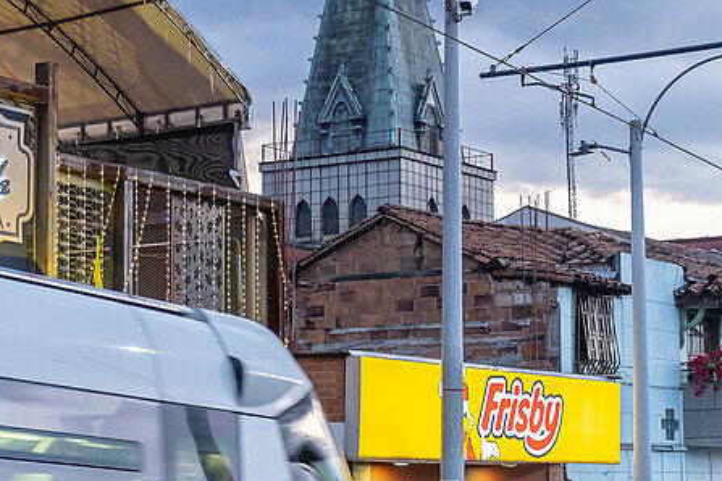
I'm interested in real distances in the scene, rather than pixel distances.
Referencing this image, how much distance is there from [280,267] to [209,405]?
11.7 m

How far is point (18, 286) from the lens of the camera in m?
9.76

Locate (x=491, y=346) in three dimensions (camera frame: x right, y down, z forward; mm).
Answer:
(2352, 1904, 32905)

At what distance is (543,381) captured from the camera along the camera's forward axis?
1191 inches

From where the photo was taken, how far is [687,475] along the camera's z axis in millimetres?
36360

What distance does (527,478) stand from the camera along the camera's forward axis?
3094 centimetres

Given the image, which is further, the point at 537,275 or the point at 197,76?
the point at 537,275

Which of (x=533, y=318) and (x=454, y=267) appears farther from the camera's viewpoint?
(x=533, y=318)

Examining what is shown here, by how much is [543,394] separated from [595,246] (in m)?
7.03

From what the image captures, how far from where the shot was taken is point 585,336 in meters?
33.3

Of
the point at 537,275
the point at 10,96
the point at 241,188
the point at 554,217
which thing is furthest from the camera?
the point at 554,217

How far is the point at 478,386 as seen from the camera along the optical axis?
28400 mm

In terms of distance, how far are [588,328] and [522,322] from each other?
153 centimetres

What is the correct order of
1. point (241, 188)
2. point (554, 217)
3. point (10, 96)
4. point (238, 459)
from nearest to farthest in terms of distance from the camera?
point (238, 459) → point (10, 96) → point (241, 188) → point (554, 217)

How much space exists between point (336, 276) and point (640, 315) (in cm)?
878

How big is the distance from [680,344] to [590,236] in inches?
138

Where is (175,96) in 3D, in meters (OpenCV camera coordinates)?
(-2.38, -1.85, 23.51)

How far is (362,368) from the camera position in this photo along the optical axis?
25946mm

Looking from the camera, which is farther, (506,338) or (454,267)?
(506,338)

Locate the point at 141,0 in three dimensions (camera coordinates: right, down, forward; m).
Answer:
(-2.67, -2.91, 22.26)

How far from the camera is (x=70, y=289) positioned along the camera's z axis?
10.2m

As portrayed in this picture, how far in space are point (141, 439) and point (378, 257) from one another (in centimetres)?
2397

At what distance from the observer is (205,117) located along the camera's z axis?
76.8 feet
